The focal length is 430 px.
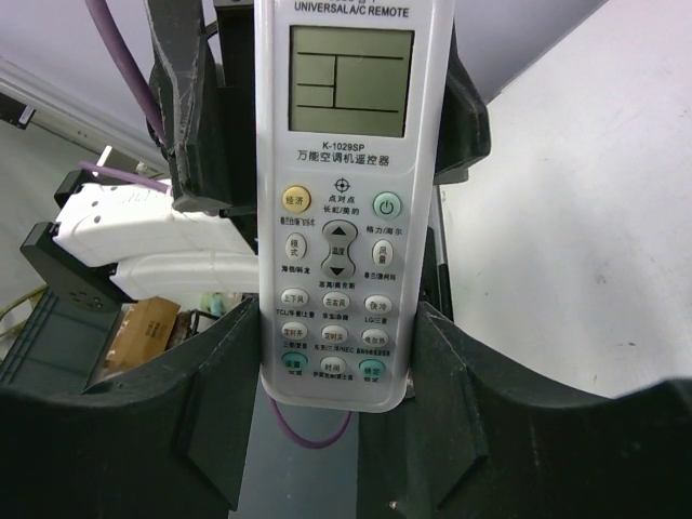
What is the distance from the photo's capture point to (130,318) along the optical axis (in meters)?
2.154

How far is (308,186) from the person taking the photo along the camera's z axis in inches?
4.64

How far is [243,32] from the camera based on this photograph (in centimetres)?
18.7

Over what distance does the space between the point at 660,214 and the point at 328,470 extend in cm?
40.1

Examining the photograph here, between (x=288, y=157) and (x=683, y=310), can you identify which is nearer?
(x=288, y=157)

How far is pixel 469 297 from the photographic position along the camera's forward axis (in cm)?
40.8

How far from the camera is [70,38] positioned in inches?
21.31

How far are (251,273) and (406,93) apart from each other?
0.289 m

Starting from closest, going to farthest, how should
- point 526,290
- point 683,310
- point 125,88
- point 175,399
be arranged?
point 175,399, point 683,310, point 526,290, point 125,88

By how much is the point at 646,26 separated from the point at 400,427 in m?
0.424

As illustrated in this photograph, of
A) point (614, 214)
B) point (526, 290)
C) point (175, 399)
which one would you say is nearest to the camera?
point (175, 399)

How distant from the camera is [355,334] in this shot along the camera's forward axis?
130mm

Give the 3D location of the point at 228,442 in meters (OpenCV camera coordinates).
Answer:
(-0.028, 0.045, 0.102)

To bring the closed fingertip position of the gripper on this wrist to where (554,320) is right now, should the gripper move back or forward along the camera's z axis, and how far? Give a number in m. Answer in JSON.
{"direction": "forward", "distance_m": 0.175}

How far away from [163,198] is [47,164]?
3126mm

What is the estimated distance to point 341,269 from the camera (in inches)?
4.91

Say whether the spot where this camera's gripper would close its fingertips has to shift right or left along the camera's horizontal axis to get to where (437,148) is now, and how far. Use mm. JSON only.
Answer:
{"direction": "right", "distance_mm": 32}

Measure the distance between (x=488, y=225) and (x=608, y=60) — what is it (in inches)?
7.28

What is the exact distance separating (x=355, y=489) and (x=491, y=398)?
1.346 feet

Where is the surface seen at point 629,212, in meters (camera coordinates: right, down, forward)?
(0.211, -0.034, 0.311)

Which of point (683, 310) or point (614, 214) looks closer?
point (683, 310)

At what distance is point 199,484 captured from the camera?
3.25 inches

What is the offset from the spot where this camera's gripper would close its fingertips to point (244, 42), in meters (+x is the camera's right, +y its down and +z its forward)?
(-0.040, -0.113, 0.036)

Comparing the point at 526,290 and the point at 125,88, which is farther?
the point at 125,88

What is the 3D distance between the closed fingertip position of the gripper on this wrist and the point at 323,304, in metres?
0.022

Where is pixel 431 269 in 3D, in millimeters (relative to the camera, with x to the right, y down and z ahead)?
(95, 13, 462)

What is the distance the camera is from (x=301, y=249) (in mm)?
123
